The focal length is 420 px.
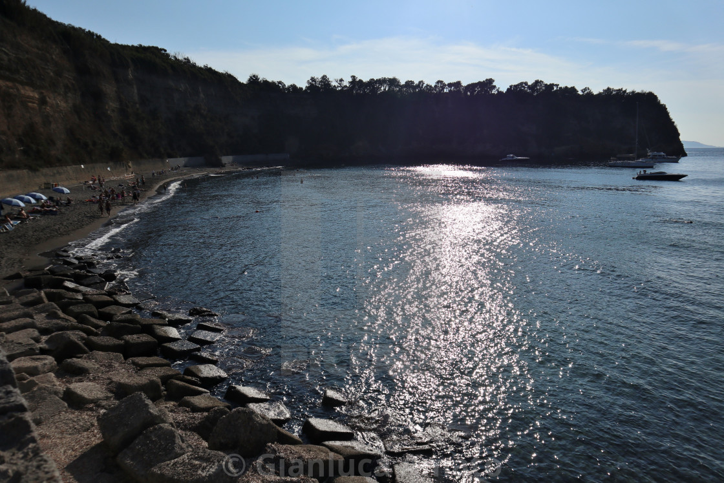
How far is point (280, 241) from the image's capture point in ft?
112

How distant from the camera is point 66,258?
86.1 feet

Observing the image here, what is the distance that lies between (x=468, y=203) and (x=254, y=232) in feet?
96.8

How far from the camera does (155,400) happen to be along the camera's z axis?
11.3m

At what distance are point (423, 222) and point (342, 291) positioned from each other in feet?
70.8

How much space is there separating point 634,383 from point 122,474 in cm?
1506

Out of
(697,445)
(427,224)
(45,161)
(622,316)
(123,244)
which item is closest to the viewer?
(697,445)

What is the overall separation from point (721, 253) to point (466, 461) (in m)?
30.9

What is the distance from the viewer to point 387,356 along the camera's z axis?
52.4ft

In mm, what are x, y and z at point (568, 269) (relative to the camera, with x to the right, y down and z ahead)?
(13133, 1809, 26812)

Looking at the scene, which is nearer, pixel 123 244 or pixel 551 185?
pixel 123 244

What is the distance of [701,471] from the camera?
1047cm

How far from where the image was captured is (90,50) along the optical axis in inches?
2901

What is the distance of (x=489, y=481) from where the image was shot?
32.8 feet

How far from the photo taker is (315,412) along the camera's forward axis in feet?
40.7

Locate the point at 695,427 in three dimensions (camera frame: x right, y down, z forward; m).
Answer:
(9.56, 5.32, 12.10)

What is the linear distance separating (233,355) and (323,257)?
14.5m

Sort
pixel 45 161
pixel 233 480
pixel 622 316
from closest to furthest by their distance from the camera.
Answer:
pixel 233 480
pixel 622 316
pixel 45 161

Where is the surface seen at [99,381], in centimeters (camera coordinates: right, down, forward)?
(-719, 384, 1154)

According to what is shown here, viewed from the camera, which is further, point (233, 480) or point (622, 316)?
point (622, 316)

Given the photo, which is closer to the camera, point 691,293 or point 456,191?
point 691,293

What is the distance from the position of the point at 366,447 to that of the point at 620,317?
1507 centimetres

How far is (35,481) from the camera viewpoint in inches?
214
